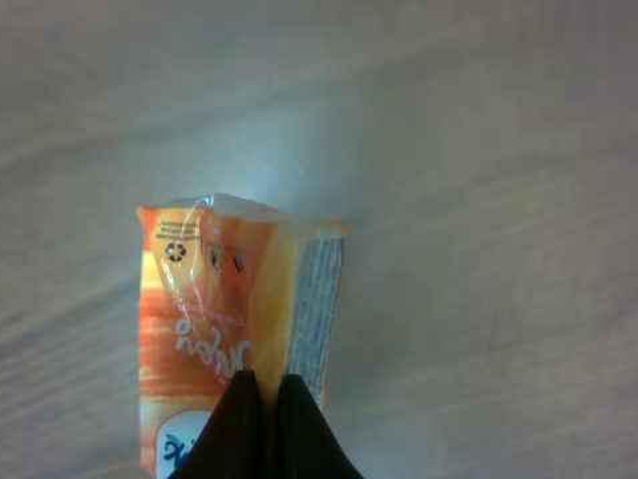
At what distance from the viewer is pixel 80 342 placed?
27.4 centimetres

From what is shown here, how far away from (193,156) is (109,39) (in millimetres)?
96

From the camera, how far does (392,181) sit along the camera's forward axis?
0.29 m

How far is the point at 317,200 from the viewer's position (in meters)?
0.28

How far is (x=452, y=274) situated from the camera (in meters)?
0.29

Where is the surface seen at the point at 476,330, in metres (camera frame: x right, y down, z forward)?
(0.103, 0.060, 0.296)

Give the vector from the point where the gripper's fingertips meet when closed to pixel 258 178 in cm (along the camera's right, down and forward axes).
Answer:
(-3.0, -7.4, 18.7)

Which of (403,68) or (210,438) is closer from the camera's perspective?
(210,438)

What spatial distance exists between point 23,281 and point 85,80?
0.14m

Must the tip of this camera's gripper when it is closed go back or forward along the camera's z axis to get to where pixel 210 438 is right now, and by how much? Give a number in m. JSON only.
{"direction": "back", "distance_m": 0.031}

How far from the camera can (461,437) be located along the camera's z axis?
29.7cm

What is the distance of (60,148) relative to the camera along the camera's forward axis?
270 mm

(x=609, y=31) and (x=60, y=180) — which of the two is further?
(x=609, y=31)

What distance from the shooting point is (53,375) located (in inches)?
10.74

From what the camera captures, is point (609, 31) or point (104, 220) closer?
point (104, 220)

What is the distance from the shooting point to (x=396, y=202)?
0.29 metres

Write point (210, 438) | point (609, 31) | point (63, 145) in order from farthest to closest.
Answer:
point (609, 31) > point (63, 145) > point (210, 438)

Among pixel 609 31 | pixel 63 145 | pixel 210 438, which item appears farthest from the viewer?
pixel 609 31

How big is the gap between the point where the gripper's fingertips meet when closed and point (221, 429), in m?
0.03

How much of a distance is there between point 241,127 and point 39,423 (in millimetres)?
243

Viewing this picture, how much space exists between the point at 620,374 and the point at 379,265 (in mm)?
175

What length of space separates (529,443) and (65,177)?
35.7cm

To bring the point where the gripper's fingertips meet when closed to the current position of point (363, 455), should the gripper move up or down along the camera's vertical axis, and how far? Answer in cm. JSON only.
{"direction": "down", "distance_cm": 11.0}

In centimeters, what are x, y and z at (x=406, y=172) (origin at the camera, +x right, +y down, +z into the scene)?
(5.6, -4.4, 29.0)

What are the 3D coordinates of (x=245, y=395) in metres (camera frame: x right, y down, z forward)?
(-0.014, 0.029, 0.079)

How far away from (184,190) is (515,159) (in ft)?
0.72

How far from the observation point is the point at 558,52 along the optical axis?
29.7cm
